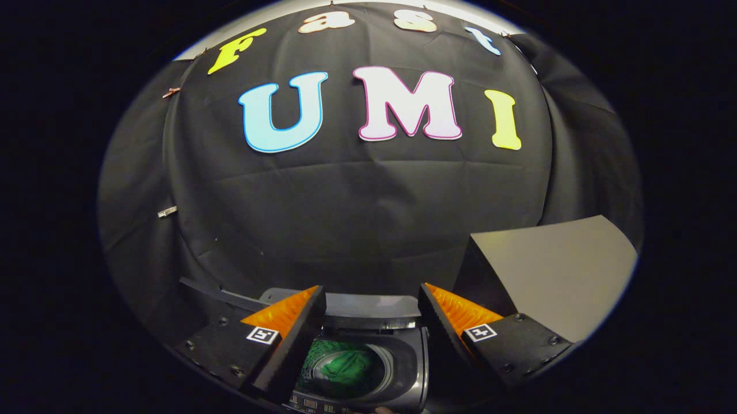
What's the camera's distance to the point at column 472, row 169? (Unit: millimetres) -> 585
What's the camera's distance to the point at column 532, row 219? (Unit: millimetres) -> 668
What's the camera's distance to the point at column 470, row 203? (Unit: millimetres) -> 631
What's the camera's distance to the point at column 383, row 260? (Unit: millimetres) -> 693
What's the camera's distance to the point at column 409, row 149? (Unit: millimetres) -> 549
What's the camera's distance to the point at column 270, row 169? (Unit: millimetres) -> 524
